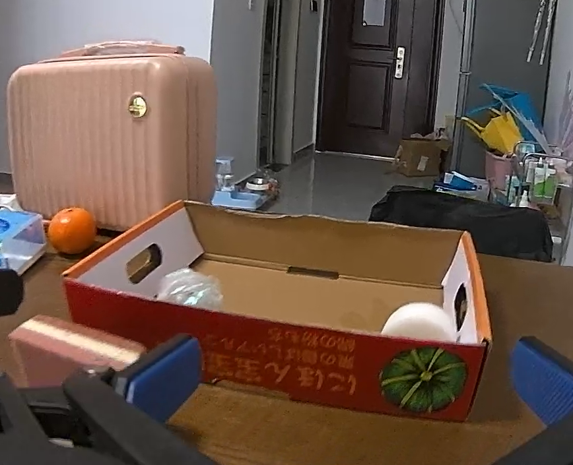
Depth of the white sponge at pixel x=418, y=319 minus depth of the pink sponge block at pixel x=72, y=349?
2.4 inches
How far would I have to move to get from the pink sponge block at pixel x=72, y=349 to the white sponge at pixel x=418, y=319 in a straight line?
9.2 inches
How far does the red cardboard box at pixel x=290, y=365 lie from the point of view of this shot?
13.0 inches
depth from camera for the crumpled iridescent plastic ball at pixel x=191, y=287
15.8 inches
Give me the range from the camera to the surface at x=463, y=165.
114.3 inches
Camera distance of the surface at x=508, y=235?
45.0 inches
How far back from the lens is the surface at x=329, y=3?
175.1 inches
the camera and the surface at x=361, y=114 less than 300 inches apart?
yes
